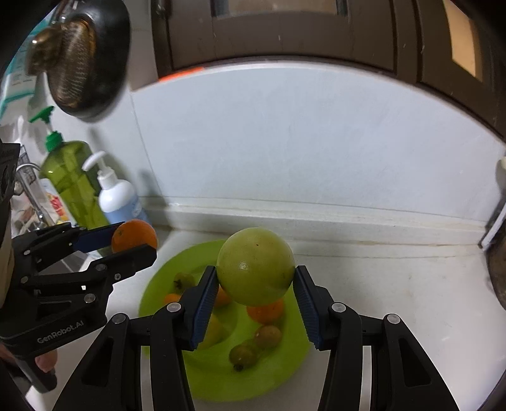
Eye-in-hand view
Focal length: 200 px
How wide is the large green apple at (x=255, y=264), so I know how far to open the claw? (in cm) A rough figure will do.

5

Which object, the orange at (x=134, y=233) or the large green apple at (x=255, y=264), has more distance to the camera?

orange

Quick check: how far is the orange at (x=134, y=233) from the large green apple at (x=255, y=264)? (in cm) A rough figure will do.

10

